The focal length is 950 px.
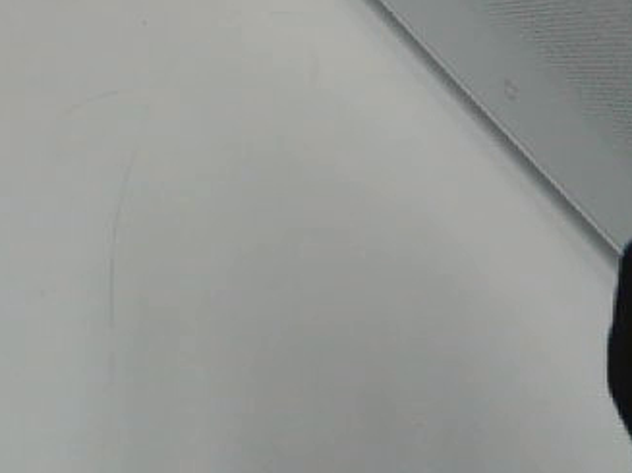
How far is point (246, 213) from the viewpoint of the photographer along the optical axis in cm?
43.1

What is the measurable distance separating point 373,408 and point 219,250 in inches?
3.69

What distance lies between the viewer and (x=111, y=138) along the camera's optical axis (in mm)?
449

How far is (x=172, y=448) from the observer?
1.216ft

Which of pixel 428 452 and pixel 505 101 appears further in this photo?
pixel 505 101

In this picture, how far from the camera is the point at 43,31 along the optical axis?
1.590 feet

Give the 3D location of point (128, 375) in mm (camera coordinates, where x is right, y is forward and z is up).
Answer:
(-75, 385, -55)

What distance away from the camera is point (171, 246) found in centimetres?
41.9

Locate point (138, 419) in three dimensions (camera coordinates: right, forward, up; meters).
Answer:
(-0.069, 0.375, -0.070)

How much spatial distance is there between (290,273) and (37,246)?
0.111m

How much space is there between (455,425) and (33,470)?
0.159 m

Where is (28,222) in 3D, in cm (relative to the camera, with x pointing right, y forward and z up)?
(-12.8, 42.0, 0.6)

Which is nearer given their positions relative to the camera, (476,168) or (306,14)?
(476,168)

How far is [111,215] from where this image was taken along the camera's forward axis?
42.6 cm

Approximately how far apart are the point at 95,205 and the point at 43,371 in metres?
0.081

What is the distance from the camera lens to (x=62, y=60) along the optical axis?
1.557 feet

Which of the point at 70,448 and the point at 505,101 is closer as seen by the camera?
the point at 70,448

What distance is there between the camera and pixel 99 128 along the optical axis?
0.452 meters

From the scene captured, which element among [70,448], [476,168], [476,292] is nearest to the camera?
[70,448]

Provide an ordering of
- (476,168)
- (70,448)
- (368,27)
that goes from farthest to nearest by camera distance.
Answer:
(368,27)
(476,168)
(70,448)

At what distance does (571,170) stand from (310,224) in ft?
0.385

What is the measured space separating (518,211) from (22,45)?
261 mm

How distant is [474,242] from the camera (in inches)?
16.94
